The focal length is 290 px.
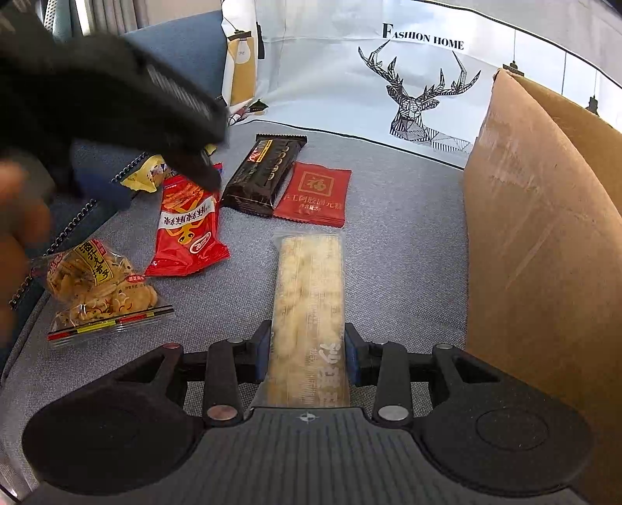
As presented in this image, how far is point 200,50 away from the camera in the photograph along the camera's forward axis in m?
0.280

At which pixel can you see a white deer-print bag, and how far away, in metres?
(389,78), 0.353 metres

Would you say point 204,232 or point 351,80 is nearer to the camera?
point 204,232

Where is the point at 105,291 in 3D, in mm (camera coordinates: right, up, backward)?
(-124, -19, -147)

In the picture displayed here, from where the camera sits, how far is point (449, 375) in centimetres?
7.2

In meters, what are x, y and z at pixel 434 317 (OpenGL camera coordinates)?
(0.085, -0.038, -0.179)

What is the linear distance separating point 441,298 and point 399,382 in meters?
0.137

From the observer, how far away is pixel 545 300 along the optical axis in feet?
0.281

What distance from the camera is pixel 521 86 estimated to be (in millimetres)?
133

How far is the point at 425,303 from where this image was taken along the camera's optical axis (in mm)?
186

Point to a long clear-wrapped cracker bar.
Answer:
(309,307)

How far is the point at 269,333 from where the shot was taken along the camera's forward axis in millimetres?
128

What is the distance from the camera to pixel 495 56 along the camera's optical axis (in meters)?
0.289

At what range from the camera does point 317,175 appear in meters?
0.260

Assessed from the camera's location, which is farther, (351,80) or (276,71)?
(276,71)

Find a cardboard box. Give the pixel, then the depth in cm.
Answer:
[544, 233], 9.6 cm

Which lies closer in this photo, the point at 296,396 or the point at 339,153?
the point at 296,396

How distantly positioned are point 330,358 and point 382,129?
315 mm

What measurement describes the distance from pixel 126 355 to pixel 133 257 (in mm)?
89

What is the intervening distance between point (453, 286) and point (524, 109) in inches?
5.33
